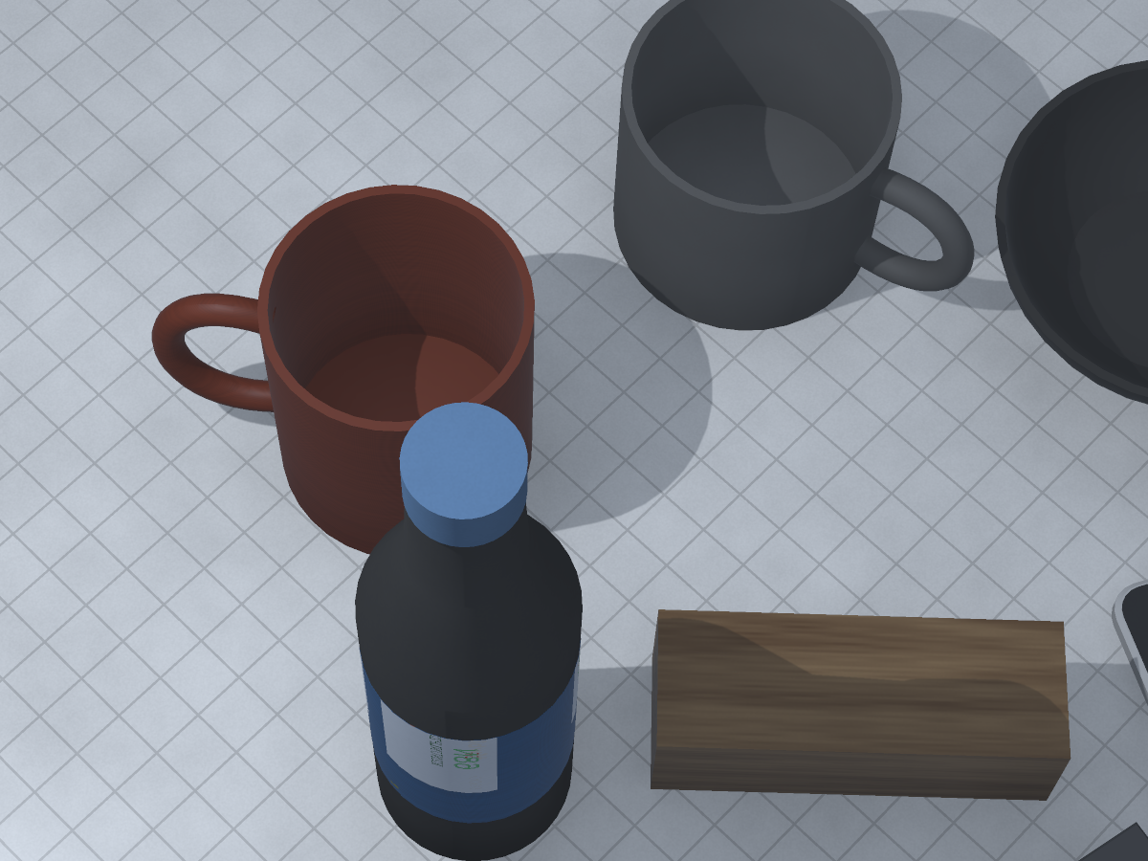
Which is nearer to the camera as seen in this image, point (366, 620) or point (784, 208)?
point (366, 620)

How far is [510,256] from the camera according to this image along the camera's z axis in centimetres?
83.9

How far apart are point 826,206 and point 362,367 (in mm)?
164

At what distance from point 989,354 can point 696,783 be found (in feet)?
0.592

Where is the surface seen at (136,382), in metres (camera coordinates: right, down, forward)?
(-0.143, -0.016, 0.925)

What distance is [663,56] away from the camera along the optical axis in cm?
91.9

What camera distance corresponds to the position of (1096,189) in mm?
954

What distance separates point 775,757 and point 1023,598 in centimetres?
11.1

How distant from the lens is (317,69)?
0.976m

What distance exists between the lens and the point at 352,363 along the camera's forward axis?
0.925 metres

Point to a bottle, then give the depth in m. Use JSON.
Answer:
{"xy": [470, 644], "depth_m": 0.716}

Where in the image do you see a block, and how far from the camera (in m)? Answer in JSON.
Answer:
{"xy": [858, 705], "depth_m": 0.840}

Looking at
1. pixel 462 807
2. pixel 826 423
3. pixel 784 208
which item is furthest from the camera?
pixel 826 423

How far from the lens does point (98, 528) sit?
35.57 inches

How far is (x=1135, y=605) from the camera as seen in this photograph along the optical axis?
35.08 inches

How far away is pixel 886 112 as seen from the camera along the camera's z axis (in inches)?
35.37

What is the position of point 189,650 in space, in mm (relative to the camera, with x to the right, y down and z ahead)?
(-120, 69, 887)

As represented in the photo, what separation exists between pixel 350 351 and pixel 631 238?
9.9cm

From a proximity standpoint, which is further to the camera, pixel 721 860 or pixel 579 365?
pixel 579 365
